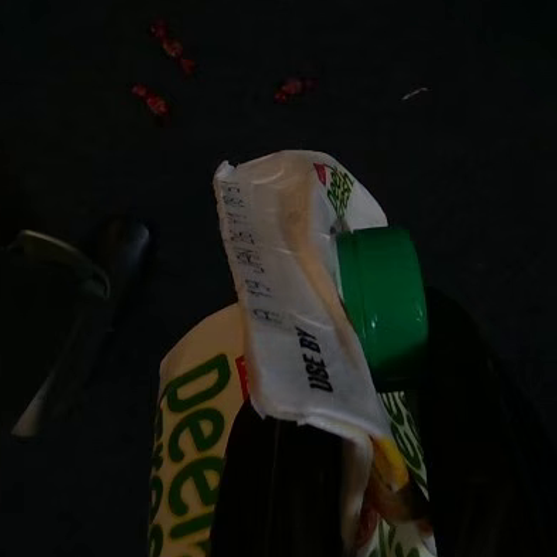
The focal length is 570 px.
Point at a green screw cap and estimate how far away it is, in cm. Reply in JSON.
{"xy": [380, 275], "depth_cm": 8.3}
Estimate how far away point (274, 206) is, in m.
0.096
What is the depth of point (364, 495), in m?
0.071
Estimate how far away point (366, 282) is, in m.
0.083
